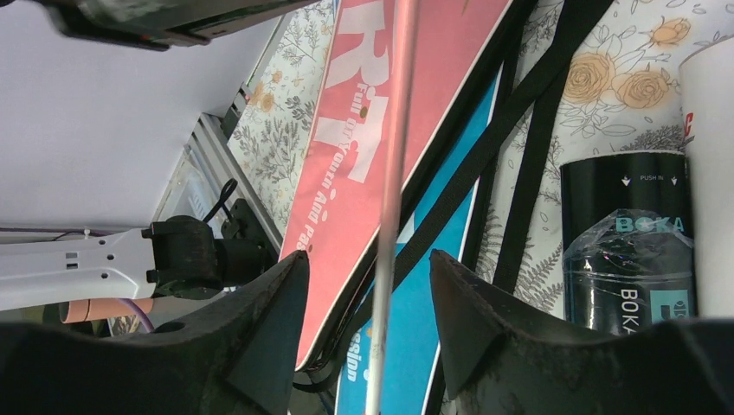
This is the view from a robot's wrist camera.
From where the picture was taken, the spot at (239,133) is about 0.577 m away.
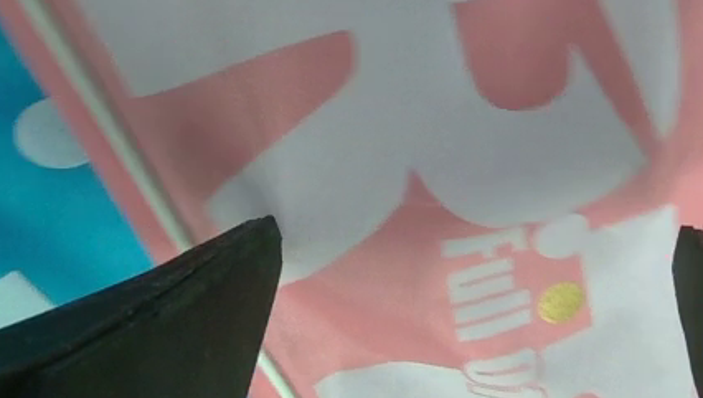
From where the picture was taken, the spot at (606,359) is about 0.173 m away.
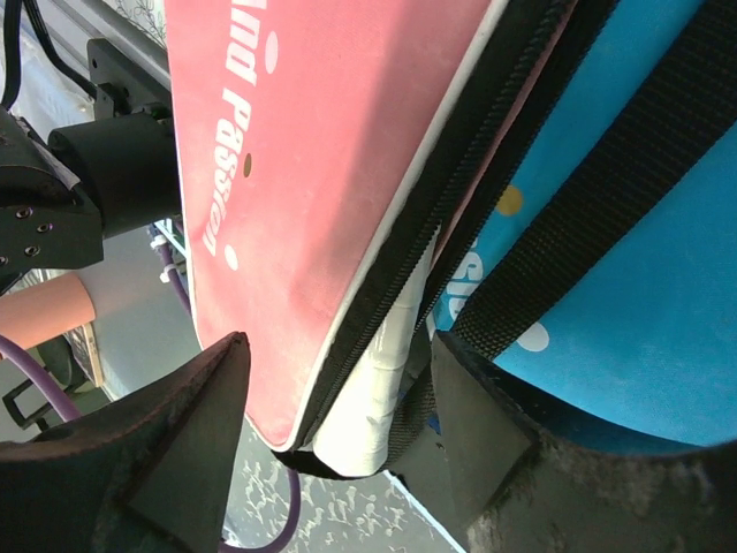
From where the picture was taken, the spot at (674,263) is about 0.116 m away.
